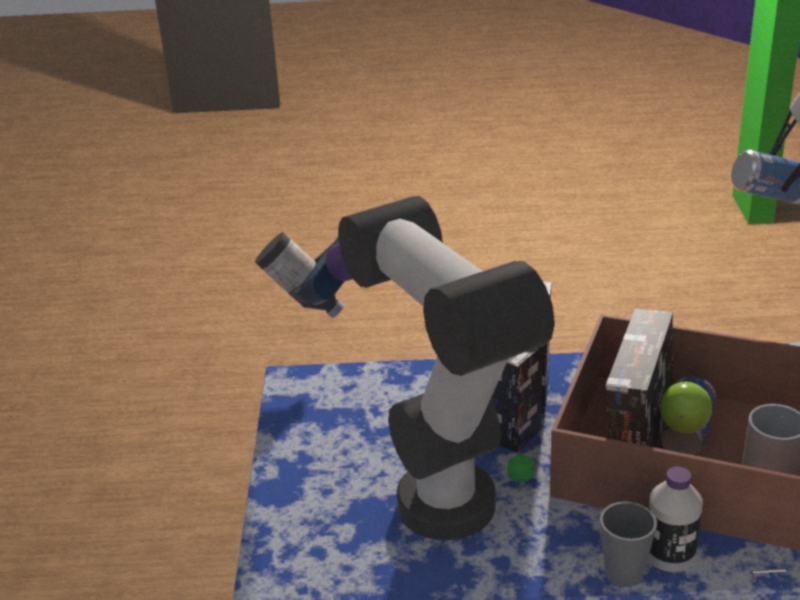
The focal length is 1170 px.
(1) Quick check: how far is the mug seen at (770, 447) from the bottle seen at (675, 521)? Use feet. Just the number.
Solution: 0.7
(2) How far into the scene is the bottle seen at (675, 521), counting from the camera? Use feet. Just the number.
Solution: 4.8
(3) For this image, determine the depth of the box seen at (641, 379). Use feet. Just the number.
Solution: 5.2
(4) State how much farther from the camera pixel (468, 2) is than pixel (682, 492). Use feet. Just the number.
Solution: 14.2
